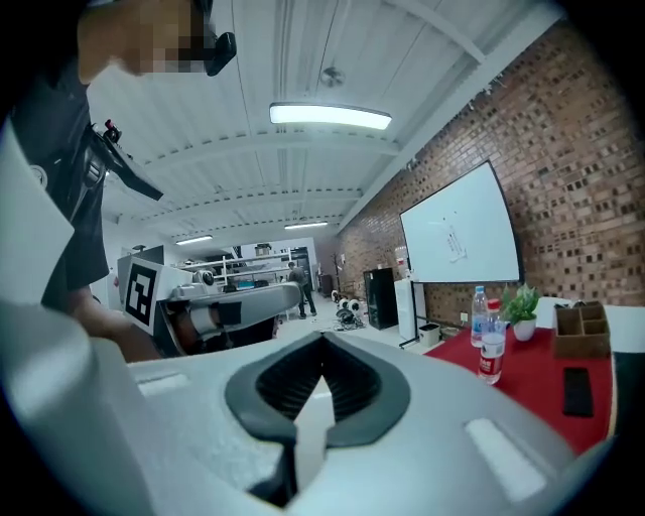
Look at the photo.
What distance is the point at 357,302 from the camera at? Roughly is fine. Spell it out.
Three hundred thirty-six centimetres

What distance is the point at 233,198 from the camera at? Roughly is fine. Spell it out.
Two hundred ninety-six centimetres

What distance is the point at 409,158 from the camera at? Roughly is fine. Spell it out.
One hundred eighty-six centimetres

